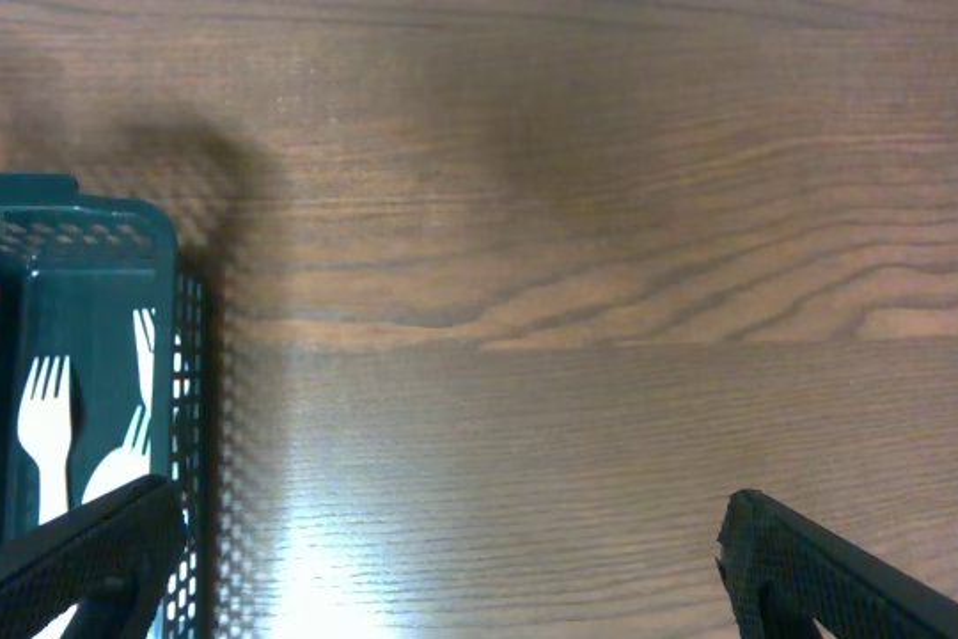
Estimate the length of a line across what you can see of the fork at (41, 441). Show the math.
Actual span ~ 2.5 cm
Endpoints: (20, 441), (70, 441)
Span in pixels = 70 - 20 = 50 px
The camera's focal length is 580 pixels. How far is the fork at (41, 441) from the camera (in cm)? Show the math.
Depth = focal length * actual span / span in pixels = 580 * 2.5 / 50 = 29.0 cm
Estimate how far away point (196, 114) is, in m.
0.328
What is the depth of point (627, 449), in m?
0.324
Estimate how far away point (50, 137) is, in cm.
32.2
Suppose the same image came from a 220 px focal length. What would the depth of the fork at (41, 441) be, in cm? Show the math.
Depth = focal length * actual span / span in pixels = 220 * 2.5 / 50 = 11.0 cm
